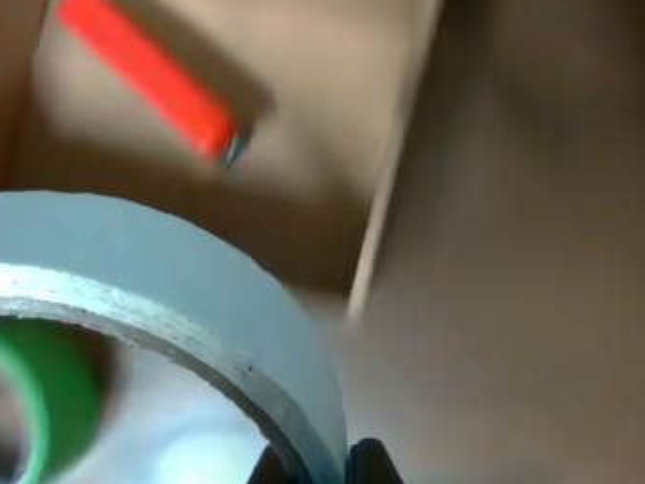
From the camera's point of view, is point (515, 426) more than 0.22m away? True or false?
true
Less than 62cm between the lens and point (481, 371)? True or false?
true
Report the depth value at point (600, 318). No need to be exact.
28cm
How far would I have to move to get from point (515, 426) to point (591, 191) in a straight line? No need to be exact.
12cm
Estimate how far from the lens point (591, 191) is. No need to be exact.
29cm
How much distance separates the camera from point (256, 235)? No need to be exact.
30cm
